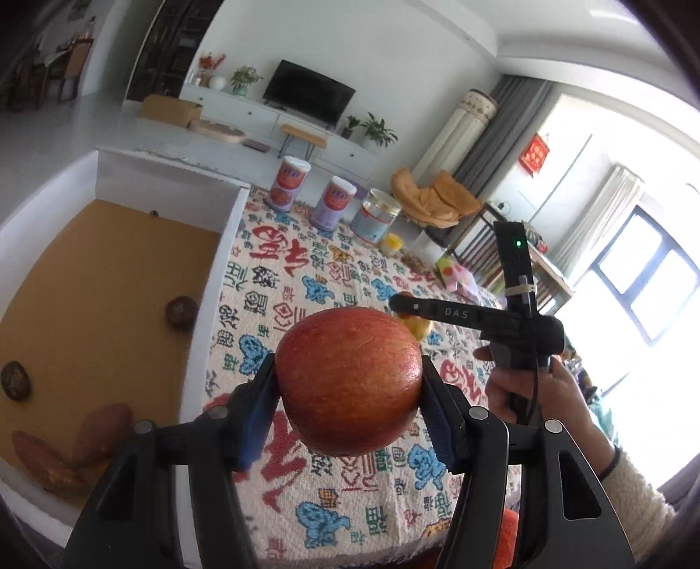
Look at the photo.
<question>depth check: the red apple at [348, 380] vs the patterned tablecloth at [350, 272], which is farther
Reply in plain English.</question>
<answer>From the camera's viewpoint, the farther of the red apple at [348, 380] and the patterned tablecloth at [350, 272] is the patterned tablecloth.</answer>
<question>What depth does the camera see the white-walled box at [228, 244] at? Reply in plain English.</question>
<answer>In this image, the depth of the white-walled box at [228, 244] is roughly 0.283 m.</answer>
<question>What's the camera depth reading for pixel [474, 267]? Reply in plain English.</question>
<answer>Pixel [474, 267] appears at a camera distance of 2.386 m.</answer>
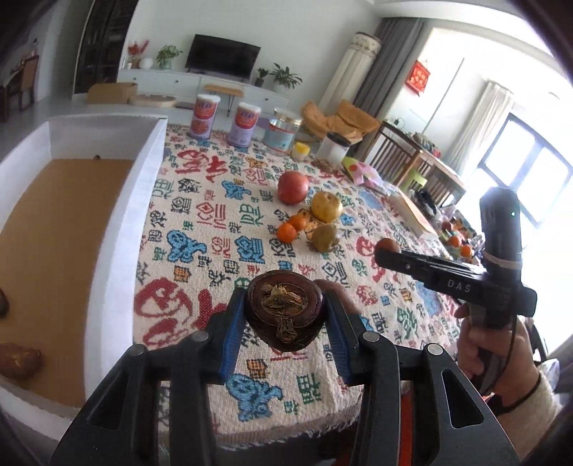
<question>depth check: the dark brown mangosteen at [284, 311] vs the white box at [118, 229], which is farther
Reply in plain English.</question>
<answer>From the camera's viewpoint, the farther of the dark brown mangosteen at [284, 311] and the white box at [118, 229] is the white box.</answer>
<question>What depth does the camera see pixel [218, 94] at? Reply in plain English.</question>
<answer>In this image, the depth of pixel [218, 94] is roughly 2.212 m.</answer>
<question>What's the camera depth reading for pixel [185, 63]? Reply in plain English.</question>
<answer>Pixel [185, 63] appears at a camera distance of 1.942 m.</answer>
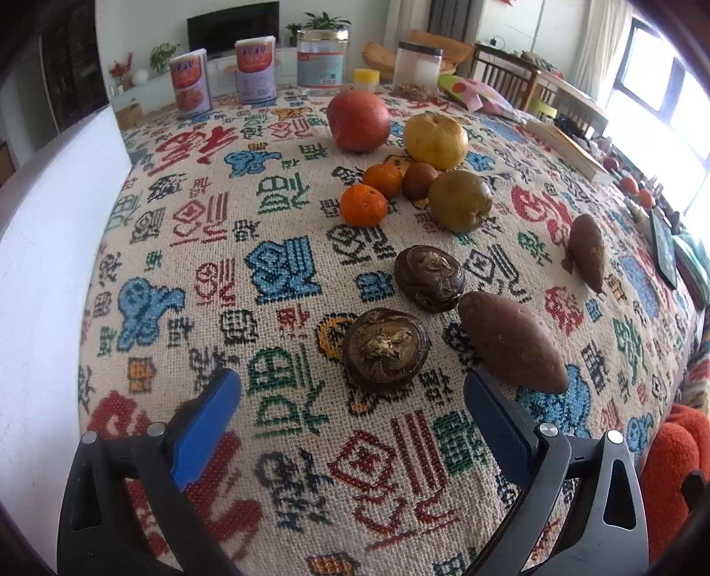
<question>depth check: pixel [460, 99] vs the brown pear at [460, 200], which is farther
Reply in plain English.</question>
<answer>From the camera's viewpoint, the farther of pixel [460, 99] and the brown pear at [460, 200] is pixel [460, 99].</answer>
<question>What depth does the camera see the patterned tablecloth at [275, 275] at? Reply in plain English.</question>
<answer>In this image, the depth of the patterned tablecloth at [275, 275] is roughly 0.168 m.</answer>
<question>What's the camera depth reading for the dark wrinkled fruit at [385, 348]? Reply in plain English.</question>
<answer>The dark wrinkled fruit at [385, 348] appears at a camera distance of 0.118 m.</answer>
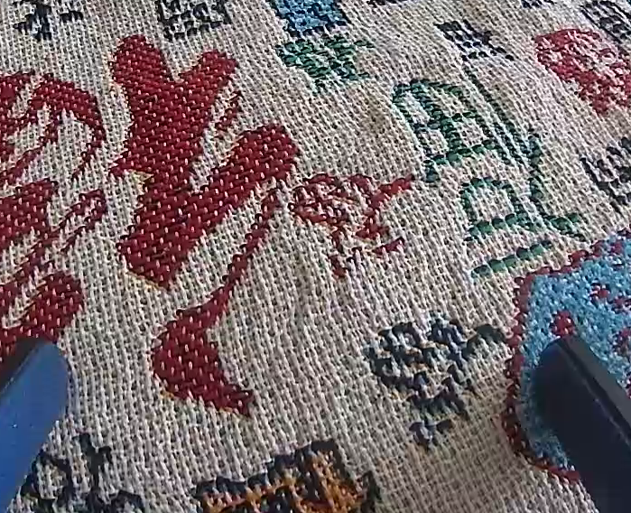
<question>depth check: pixel [91, 96] vs pixel [466, 334], which is farther
Reply in plain English.</question>
<answer>From the camera's viewpoint, the farther of pixel [91, 96] and pixel [466, 334] is pixel [91, 96].</answer>
<question>What depth does the camera see pixel [624, 56] at? Reply in plain English.</question>
<answer>In this image, the depth of pixel [624, 56] is roughly 0.166 m.</answer>
<question>What's the camera depth reading for pixel [340, 267]? Reply in plain English.</question>
<answer>Pixel [340, 267] appears at a camera distance of 0.126 m.</answer>
